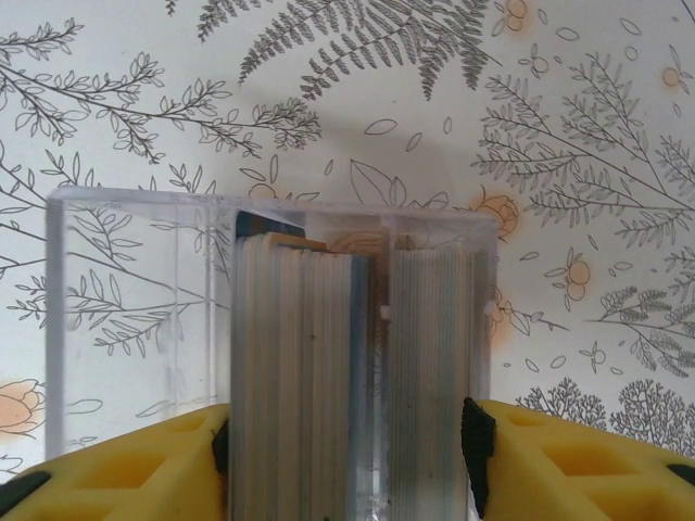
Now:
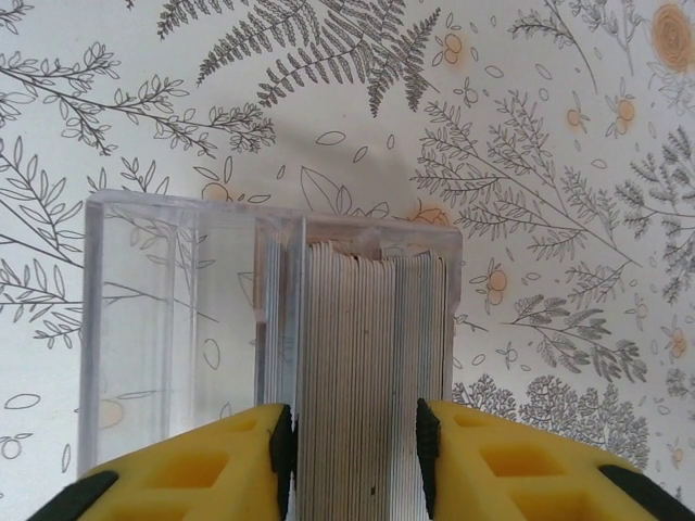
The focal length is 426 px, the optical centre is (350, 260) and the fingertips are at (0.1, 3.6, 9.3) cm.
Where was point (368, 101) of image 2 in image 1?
[421, 83]
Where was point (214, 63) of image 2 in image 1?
[255, 60]
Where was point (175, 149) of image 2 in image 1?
[220, 152]
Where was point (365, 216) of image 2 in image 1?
[419, 208]
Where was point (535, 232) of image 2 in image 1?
[625, 215]
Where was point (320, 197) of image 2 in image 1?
[372, 190]
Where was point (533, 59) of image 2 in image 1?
[616, 13]
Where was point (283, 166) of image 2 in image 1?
[331, 161]
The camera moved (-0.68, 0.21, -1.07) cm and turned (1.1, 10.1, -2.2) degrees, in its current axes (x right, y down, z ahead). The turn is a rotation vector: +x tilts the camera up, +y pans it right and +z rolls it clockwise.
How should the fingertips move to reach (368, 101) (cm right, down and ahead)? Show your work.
In image 1: (421, 83)
Lens distortion: small
Corrected for the turn = (421, 83) rotated by (-1.1, -10.1, 2.2) degrees = (351, 96)
Shift in x = 351 − 368 = -17 px
Pixels from centre = 351 − 350 = 1 px
Depth = (focal length × move right − pixels from centre × move ahead) ÷ shift = (426 × (-0.68) − 1 × (-1.07)) ÷ (-17) = (-289.68 − (-1.07)) ÷ (-17) = -288.61 ÷ (-17) = 17.0 cm
Right of the camera = (x − centre x) × depth ÷ focal length = (368 − 350) × 17.0 ÷ 426 = 0.7 cm
Down from the camera = (y − centre y) × depth ÷ focal length = (101 − 260) × 17.0 ÷ 426 = -6.3 cm
From the fingertips = (right, down, depth) − fingertips = (0.7, -6.3, 17.0) − (0.1, 3.6, 9.3) = (0.6, -9.9, 7.7) cm
Is that point where the fingertips would close? no
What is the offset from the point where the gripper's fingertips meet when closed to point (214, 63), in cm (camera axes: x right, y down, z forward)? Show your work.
In image 1: (255, 60)
Lens distortion: small
Corrected for the turn = (255, 60) rotated by (-1.1, -10.1, 2.2) degrees = (182, 54)
Shift in x = 182 − 214 = -32 px
Pixels from centre = 182 − 350 = -168 px
Depth = (focal length × move right − pixels from centre × move ahead) ÷ shift = (426 × (-0.68) − (-168) × (-1.07)) ÷ (-32) = (-289.68 − 179.76) ÷ (-32) = -469.44 ÷ (-32) = 14.7 cm
Right of the camera = (x − centre x) × depth ÷ focal length = (214 − 350) × 14.7 ÷ 426 = -4.7 cm
Down from the camera = (y − centre y) × depth ÷ focal length = (63 − 260) × 14.7 ÷ 426 = -6.8 cm
From the fingertips = (right, down, depth) − fingertips = (-4.7, -6.8, 14.7) − (0.1, 3.6, 9.3) = (-4.8, -10.4, 5.4) cm
Is that point where the fingertips would close? no
